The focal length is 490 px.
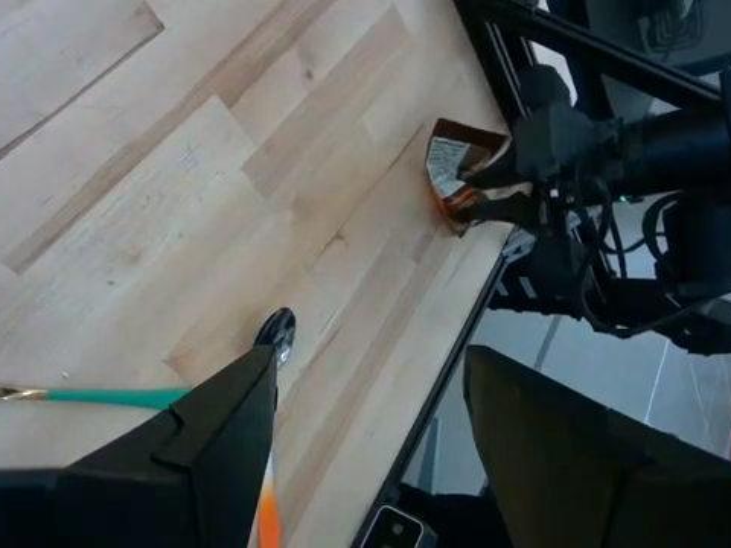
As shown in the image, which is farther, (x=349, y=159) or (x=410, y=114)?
(x=410, y=114)

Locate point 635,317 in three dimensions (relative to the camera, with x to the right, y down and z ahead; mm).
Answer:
(371, 60, 705)

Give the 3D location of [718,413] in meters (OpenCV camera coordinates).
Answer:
(3.672, 1.460, 5.374)

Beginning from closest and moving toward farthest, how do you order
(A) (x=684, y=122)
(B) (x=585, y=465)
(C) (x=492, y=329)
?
(B) (x=585, y=465) < (A) (x=684, y=122) < (C) (x=492, y=329)

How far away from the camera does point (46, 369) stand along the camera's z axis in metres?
0.235

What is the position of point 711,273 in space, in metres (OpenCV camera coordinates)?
(0.242, 0.000, 0.361)

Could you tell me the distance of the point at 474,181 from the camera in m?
0.461

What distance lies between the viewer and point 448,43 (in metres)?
0.474

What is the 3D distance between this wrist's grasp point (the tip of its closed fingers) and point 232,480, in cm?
4.6

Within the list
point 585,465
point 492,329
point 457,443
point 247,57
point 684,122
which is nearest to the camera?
point 585,465

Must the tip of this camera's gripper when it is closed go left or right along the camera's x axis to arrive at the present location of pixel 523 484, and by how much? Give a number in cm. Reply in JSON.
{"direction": "right", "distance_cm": 2.4}

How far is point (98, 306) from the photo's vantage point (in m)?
0.253

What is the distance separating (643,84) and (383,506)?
0.433 m

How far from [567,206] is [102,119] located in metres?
0.336

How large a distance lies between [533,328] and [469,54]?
6.990 ft

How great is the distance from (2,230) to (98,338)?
0.071 metres

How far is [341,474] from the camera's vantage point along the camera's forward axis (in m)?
0.386

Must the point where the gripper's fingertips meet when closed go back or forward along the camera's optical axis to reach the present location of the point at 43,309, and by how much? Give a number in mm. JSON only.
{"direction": "forward", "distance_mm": 124}

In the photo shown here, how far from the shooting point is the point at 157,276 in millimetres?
276

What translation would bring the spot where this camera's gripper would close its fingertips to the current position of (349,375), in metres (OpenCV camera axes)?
(-0.015, 0.060, 0.279)

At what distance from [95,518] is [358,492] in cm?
39.9

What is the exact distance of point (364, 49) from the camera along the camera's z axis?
0.393 meters

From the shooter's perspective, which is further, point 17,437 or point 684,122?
point 684,122

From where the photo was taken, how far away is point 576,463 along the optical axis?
6.9 centimetres

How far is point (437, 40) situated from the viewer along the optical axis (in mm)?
462

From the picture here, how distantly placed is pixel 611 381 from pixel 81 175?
3510 millimetres
